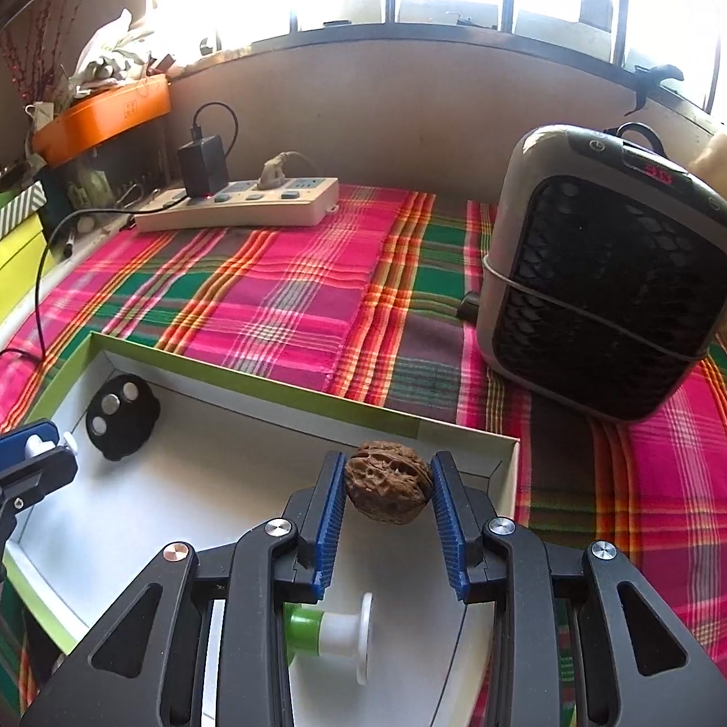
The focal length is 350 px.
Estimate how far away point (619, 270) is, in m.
0.10
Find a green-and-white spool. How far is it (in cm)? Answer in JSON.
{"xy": [332, 629], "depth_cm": 7.9}
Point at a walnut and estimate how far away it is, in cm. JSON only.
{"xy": [389, 490], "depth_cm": 10.0}
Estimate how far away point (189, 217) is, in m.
0.30
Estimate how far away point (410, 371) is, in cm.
18.1
